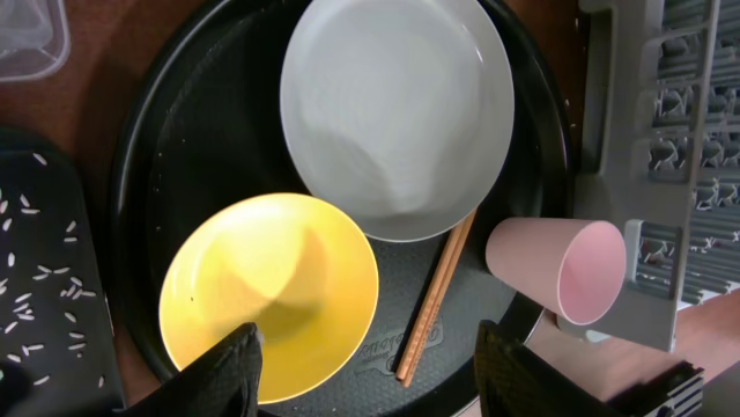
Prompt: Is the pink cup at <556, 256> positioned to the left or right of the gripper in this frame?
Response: Right.

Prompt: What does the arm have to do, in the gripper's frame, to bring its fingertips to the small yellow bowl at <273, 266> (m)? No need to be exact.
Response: 0.06 meters to the left / 0.07 meters down / 0.14 meters forward.

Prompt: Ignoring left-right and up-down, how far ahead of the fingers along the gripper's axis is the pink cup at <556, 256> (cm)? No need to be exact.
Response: 15 centimeters.

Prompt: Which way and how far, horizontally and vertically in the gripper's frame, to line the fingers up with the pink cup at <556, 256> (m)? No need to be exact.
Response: 0.13 meters to the right / 0.07 meters down.

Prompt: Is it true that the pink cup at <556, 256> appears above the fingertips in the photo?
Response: Yes.

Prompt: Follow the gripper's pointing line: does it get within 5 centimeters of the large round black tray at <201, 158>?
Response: No.

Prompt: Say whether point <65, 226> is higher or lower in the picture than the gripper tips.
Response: Higher.

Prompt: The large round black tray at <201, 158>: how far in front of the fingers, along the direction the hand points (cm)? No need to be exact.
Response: 14 centimeters.

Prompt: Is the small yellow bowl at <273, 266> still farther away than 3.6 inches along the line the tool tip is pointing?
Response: Yes.

